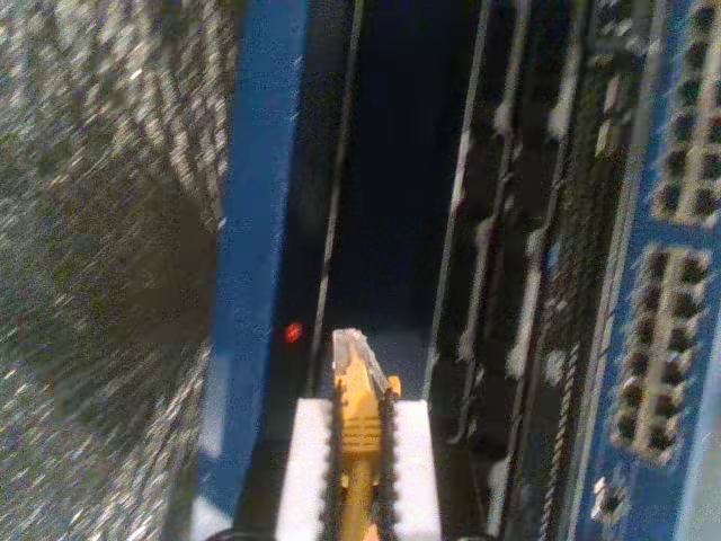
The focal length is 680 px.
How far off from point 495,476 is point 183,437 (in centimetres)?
16.7

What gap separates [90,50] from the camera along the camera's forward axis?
29.6cm

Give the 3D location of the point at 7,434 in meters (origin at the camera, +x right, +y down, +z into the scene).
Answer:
(-0.158, 0.073, 0.303)

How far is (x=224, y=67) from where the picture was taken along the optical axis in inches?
13.40

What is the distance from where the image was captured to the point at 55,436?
1.050 feet

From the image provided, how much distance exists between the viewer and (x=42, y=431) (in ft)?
1.032

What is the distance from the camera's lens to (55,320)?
0.312 meters

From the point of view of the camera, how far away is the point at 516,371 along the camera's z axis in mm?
329

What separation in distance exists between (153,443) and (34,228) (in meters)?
0.130

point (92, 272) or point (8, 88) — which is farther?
point (92, 272)

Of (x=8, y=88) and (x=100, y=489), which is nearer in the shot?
(x=8, y=88)

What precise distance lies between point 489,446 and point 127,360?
0.603 ft

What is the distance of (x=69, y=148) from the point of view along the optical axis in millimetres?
301

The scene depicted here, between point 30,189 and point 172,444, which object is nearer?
point 30,189

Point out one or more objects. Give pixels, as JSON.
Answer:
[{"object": "rack", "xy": [389, 192]}, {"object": "cable", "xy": [358, 423]}, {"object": "small red light", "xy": [294, 331]}]

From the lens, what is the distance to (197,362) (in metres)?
0.371

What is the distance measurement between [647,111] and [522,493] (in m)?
0.194

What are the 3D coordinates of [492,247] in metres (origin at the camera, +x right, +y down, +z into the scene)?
(0.059, -0.010, 0.325)
